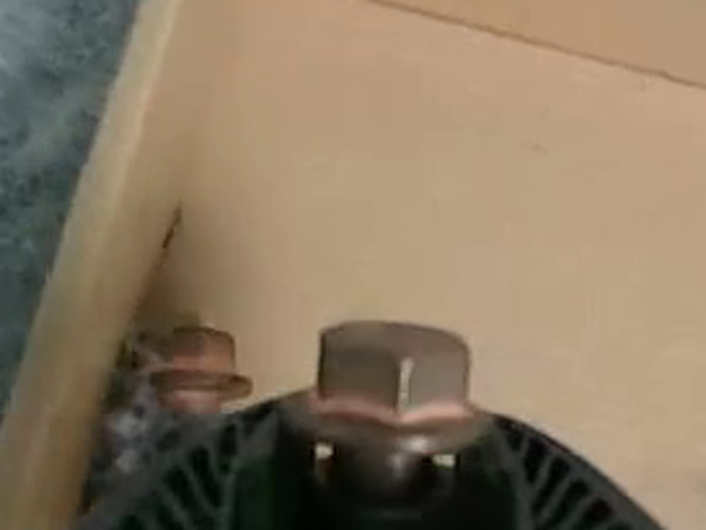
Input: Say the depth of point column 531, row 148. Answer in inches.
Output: 8.4 inches.
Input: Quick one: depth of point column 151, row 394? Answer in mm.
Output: 176 millimetres.
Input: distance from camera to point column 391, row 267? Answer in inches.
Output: 8.0 inches.
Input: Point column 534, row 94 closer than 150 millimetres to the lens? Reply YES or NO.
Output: NO.
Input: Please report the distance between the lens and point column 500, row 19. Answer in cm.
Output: 21.6 centimetres.
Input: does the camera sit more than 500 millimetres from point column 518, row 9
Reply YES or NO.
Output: NO.
